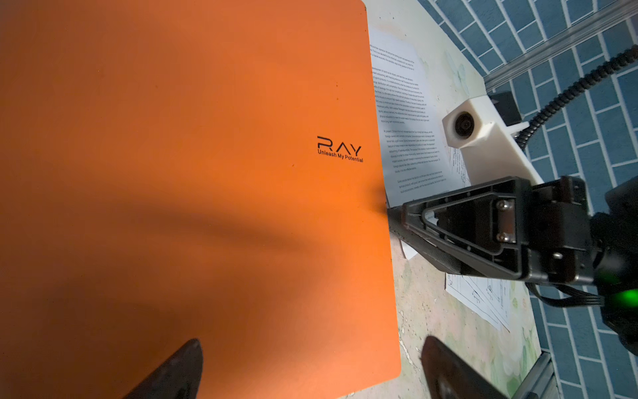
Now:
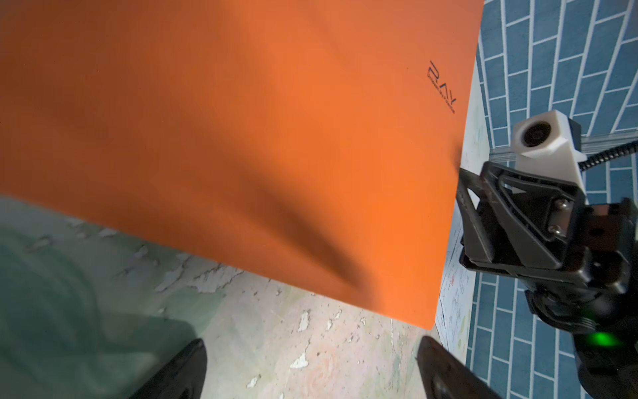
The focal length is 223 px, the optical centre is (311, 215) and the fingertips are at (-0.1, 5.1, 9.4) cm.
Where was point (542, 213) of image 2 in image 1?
[487, 220]
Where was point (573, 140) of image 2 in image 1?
[502, 115]
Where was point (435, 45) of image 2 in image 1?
[318, 116]
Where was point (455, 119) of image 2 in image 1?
[366, 165]
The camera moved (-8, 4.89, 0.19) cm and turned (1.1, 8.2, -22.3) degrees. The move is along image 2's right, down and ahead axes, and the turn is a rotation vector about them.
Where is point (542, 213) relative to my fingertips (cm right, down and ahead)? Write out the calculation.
In image 1: (487, 220)
Lens distortion: small
Without the rotation = (487, 220) rotated by (-1.1, -8.2, 22.3) degrees = (427, 278)
Parallax in x = 427 − 542 = -115 px
Pixels from centre = 427 − 311 = 116 px
Depth = (focal length × move right − pixels from centre × move ahead) / parallax = (223 × (-8) − 116 × 0.19) / (-115) = (-1784 − 22.04) / (-115) = -1806.04 / (-115) = 15.7 cm
Right of the camera = (x − centre x) × depth / focal length = (542 − 311) × 15.7 / 223 = 16.3 cm
Down from the camera = (y − centre y) × depth / focal length = (213 − 215) × 15.7 / 223 = -0.1 cm
From the fingertips = (right, down, depth) − fingertips = (16.3, -0.1, 15.7) − (-0.1, 5.1, 9.4) = (16.4, -5.2, 6.3) cm
Is that point where the fingertips would close? no
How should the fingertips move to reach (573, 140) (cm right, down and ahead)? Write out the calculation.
In image 1: (502, 115)
Lens distortion: small
Without the rotation = (502, 115) rotated by (-1.1, -8.2, 22.3) degrees = (471, 195)
Parallax in x = 471 − 573 = -102 px
Pixels from centre = 471 − 311 = 160 px
Depth = (focal length × move right − pixels from centre × move ahead) / parallax = (223 × (-8) − 160 × 0.19) / (-102) = (-1784 − 30.4) / (-102) = -1814.4 / (-102) = 17.8 cm
Right of the camera ≈ 21.0 cm
Down from the camera ≈ -5.7 cm
From the fingertips = (right, down, depth) − fingertips = (21.0, -5.7, 17.8) − (-0.1, 5.1, 9.4) = (21.1, -10.8, 8.4) cm
Is that point where the fingertips would close? no
